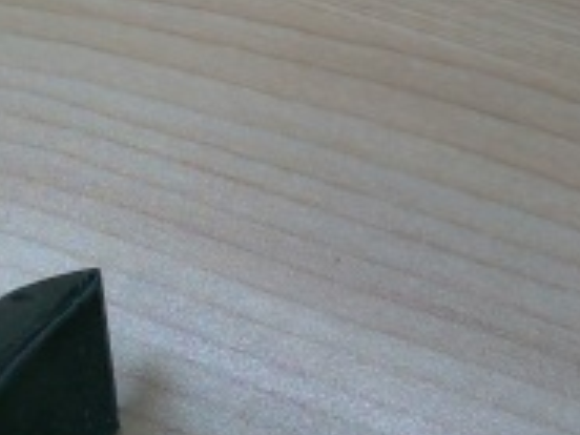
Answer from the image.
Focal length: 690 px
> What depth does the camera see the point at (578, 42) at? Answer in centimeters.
12.7
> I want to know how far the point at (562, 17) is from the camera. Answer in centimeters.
13.0
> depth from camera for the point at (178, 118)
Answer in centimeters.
12.7
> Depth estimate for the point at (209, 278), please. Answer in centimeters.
11.1
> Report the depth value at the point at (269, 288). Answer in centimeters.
10.9
